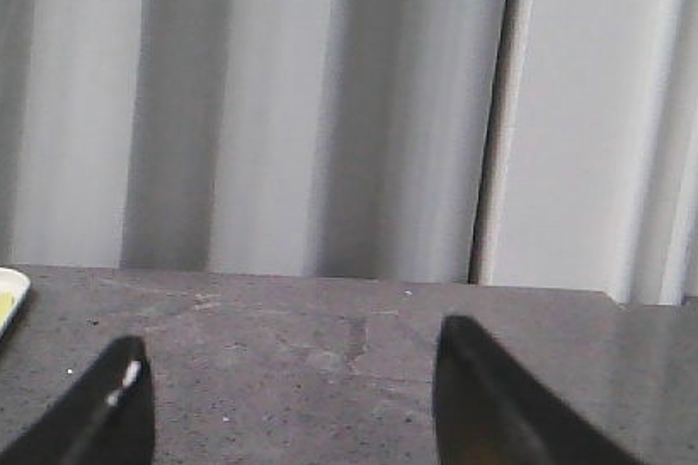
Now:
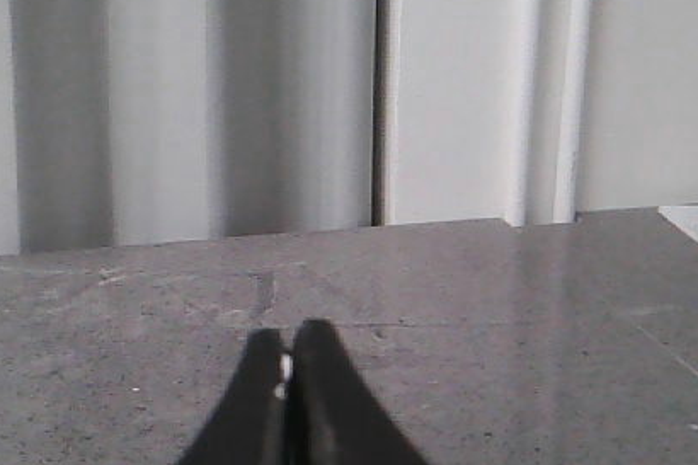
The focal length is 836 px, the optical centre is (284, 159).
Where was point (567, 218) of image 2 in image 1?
[675, 301]
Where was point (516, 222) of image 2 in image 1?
[621, 298]
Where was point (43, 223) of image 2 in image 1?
[144, 242]
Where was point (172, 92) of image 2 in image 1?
[283, 128]
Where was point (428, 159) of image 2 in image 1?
[533, 222]
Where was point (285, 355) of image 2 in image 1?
on the gripper
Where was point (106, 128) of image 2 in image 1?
[215, 156]
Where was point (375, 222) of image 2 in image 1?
[471, 280]
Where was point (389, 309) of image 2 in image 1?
hidden
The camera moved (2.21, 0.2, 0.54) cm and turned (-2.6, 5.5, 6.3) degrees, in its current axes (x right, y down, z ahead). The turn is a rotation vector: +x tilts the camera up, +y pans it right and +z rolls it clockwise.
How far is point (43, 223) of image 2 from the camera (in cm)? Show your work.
In image 1: (144, 242)
Lens distortion: small
With the camera's turn undone = (144, 242) rotated by (2.6, -5.5, -6.3) degrees = (69, 225)
Disparity in x = 69 − 43 = 26 px
Pixels from centre = 69 − 284 = -215 px
Depth = (focal length × move right − pixels from centre × move ahead) ÷ disparity = (836 × 2.21 − (-215) × 0.54) ÷ 26 = (1847.56 − (-116.1)) ÷ 26 = 1963.66 ÷ 26 = 75.5 cm
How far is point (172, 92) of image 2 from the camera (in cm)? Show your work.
In image 1: (283, 128)
Lens distortion: small
With the camera's turn undone = (283, 128) rotated by (2.6, -5.5, -6.3) degrees = (197, 94)
Disparity in x = 197 − 172 = 25 px
Pixels from centre = 197 − 284 = -87 px
Depth = (focal length × move right − pixels from centre × move ahead) ÷ disparity = (836 × 2.21 − (-87) × 0.54) ÷ 25 = (1847.56 − (-46.98)) ÷ 25 = 1894.54 ÷ 25 = 75.8 cm
